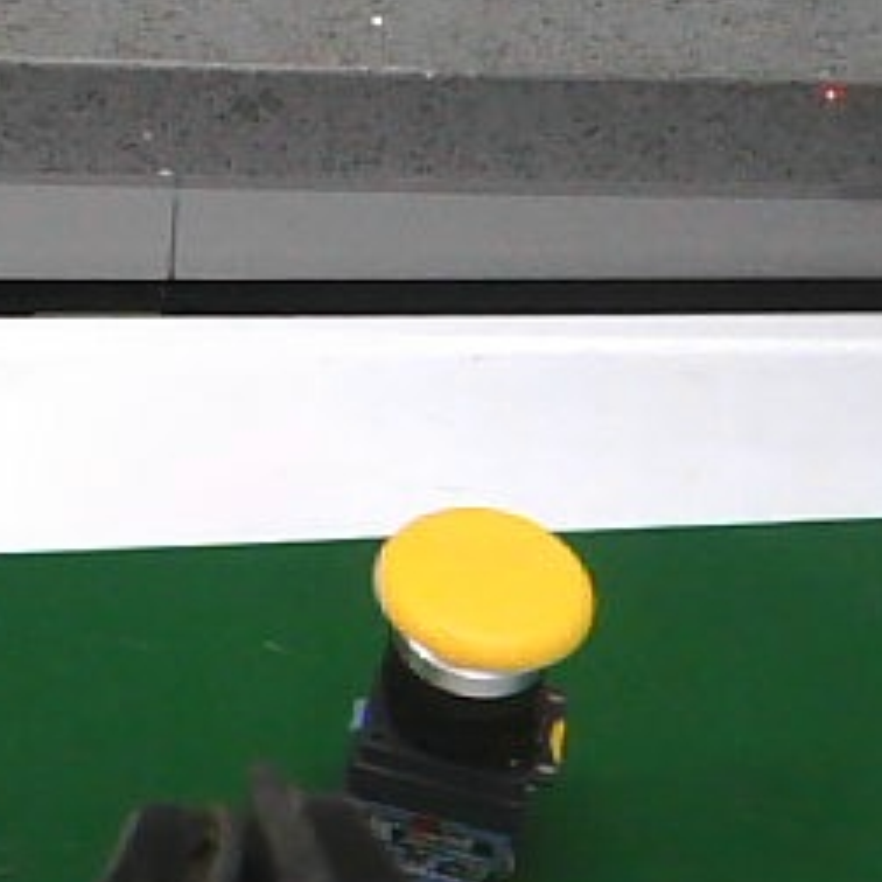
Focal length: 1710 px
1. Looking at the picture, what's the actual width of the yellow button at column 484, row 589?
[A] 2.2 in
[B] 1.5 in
[B]
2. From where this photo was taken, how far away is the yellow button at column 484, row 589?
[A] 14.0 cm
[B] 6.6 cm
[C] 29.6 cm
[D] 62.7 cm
[C]
